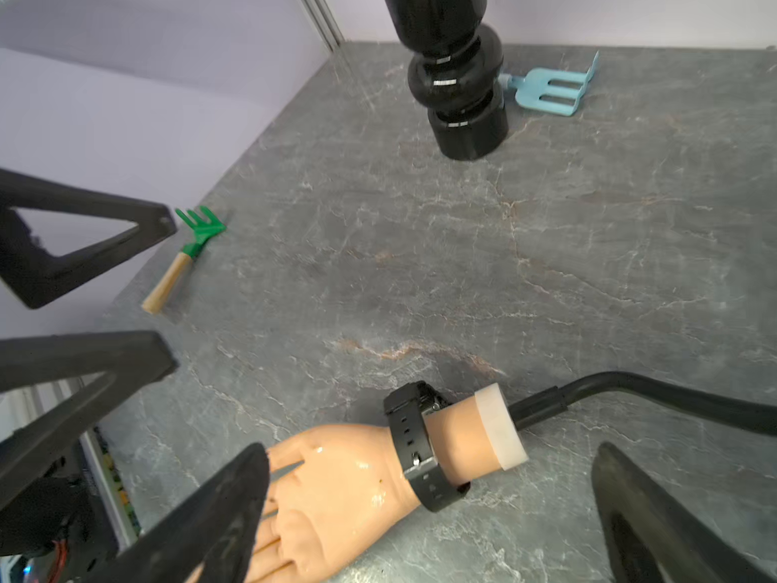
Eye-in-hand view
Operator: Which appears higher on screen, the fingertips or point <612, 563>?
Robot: The fingertips.
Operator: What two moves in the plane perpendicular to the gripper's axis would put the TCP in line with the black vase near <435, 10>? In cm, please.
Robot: Right: 0.5 centimeters, up: 14.8 centimeters.
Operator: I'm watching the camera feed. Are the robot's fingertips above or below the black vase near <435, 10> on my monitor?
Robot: Below.
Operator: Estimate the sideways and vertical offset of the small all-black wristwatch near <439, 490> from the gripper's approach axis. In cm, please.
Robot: Right: 0.6 centimeters, down: 10.5 centimeters.
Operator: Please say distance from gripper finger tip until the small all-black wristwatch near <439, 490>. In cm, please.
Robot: 12.1 centimeters.
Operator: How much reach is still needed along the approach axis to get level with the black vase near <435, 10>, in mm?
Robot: 298 millimeters.
